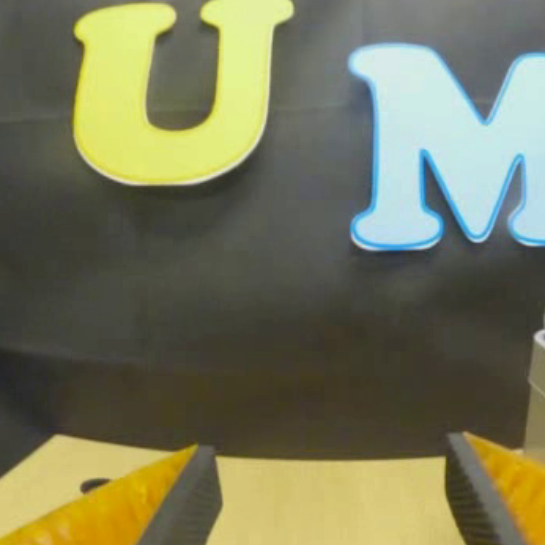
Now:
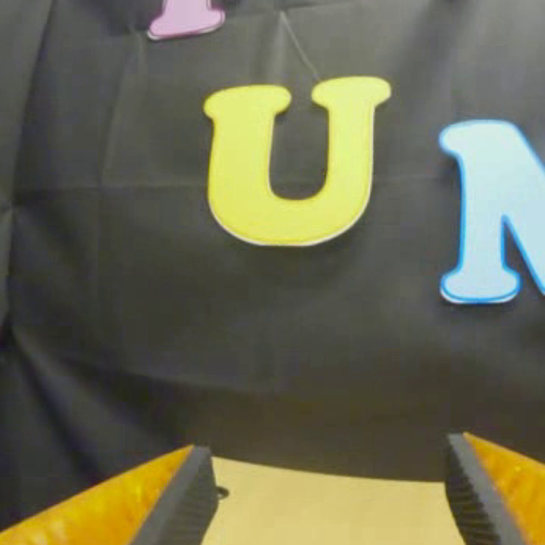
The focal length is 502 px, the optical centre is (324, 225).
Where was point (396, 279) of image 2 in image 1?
[297, 223]
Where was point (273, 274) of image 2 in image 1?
[151, 222]
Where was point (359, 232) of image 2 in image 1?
[253, 168]
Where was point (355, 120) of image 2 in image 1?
[250, 40]
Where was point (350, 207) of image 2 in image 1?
[242, 137]
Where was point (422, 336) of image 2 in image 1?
[329, 290]
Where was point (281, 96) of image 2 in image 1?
[164, 15]
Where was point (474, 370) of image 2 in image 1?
[393, 330]
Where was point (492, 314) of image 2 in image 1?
[410, 262]
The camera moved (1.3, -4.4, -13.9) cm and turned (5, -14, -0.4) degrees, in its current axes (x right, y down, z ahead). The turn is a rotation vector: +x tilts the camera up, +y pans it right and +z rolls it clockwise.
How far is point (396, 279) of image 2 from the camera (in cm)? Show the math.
In image 1: (297, 223)
Lens distortion: too large to triangulate
Depth ~ 84.0 cm
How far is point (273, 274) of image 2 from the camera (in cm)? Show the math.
In image 1: (151, 222)
Lens distortion: too large to triangulate
Depth ~ 88.4 cm
